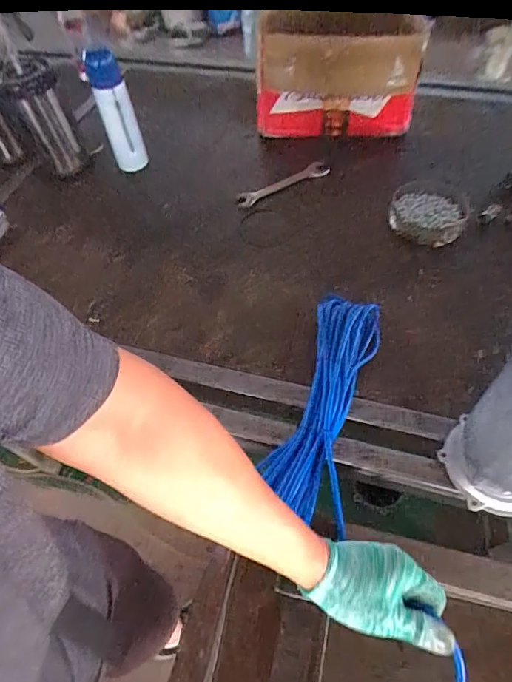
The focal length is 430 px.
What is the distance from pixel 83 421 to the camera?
30.2 cm

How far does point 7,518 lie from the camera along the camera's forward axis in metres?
0.266

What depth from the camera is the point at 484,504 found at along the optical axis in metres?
0.535

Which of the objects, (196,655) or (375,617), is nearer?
(375,617)

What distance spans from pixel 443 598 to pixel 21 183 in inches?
48.99

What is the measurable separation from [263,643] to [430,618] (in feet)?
0.776

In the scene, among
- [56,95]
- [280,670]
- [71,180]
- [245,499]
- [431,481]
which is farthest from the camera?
[71,180]

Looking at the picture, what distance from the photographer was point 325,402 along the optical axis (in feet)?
1.991

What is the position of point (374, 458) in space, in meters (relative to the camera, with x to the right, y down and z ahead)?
(0.161, 0.160, 0.586)

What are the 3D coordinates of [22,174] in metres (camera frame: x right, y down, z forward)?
(-0.592, -0.421, 1.091)

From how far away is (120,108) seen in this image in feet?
2.941

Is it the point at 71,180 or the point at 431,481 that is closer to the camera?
the point at 431,481

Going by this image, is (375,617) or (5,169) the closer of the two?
(375,617)

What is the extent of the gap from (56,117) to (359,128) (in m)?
0.706

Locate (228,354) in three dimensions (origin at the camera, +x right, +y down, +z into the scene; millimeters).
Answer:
(-44, 22, 689)

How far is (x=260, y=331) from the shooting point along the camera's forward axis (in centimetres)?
70.6

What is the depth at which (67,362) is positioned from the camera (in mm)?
279

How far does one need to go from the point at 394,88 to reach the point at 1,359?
96.3 centimetres

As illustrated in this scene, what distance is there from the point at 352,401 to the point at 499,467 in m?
0.216

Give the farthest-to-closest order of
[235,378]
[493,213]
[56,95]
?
[56,95] → [493,213] → [235,378]

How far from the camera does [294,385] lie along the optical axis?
2.143ft

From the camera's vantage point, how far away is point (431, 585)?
410 mm

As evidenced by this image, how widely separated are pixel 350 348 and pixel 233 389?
7.45 inches
